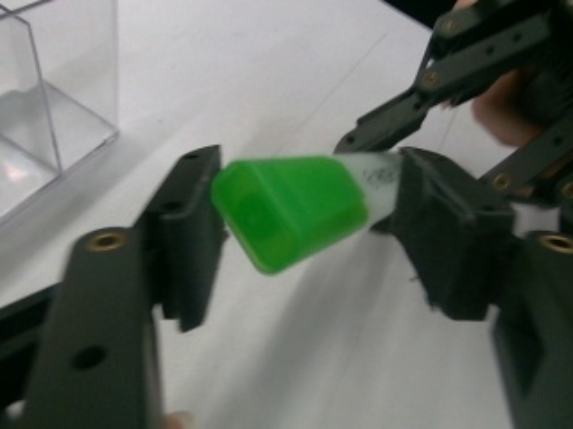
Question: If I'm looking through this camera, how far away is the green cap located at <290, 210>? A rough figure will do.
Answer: 3 in

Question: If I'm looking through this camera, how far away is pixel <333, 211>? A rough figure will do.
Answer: 4 in

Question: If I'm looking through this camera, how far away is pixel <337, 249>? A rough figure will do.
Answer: 8 in

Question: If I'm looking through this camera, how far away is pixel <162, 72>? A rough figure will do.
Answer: 10 in

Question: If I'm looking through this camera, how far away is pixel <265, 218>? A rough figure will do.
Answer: 3 in

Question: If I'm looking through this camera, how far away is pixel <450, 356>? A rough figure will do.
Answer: 8 in

